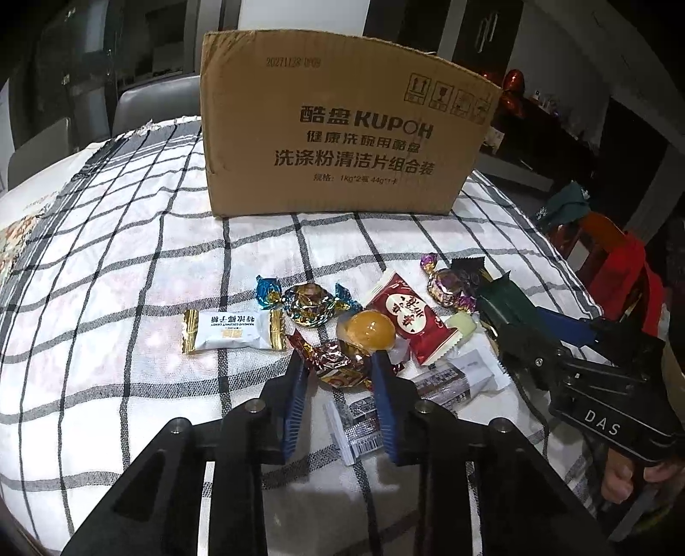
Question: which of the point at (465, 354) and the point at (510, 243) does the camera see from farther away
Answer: the point at (510, 243)

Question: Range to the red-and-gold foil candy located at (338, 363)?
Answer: 11.5 centimetres

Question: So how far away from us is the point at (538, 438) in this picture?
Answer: 11.4 centimetres

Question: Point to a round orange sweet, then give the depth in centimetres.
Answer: (370, 331), 13.7 centimetres

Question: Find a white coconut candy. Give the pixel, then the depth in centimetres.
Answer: (233, 331), 12.9 centimetres

